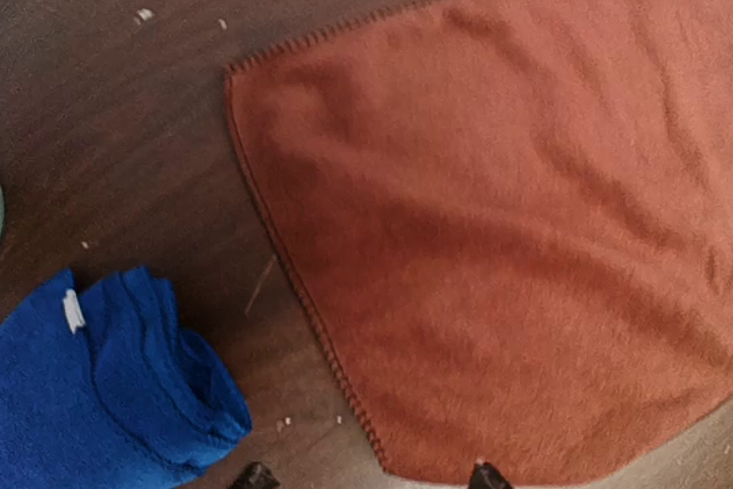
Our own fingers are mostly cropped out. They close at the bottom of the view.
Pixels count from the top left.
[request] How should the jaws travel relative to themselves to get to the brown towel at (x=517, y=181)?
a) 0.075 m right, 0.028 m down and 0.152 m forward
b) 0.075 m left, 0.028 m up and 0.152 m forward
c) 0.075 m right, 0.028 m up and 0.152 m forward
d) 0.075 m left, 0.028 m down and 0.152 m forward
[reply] c
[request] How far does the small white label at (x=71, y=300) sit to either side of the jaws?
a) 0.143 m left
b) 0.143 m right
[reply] a
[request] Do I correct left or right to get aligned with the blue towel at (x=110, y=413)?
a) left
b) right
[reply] a
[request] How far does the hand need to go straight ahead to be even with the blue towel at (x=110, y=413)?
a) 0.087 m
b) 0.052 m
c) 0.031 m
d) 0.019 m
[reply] b
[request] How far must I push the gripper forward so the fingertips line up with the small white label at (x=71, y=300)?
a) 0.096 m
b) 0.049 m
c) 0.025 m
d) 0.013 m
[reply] a
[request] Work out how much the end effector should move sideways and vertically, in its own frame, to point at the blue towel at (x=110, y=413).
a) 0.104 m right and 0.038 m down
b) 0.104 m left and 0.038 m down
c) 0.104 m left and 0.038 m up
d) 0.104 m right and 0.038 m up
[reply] b
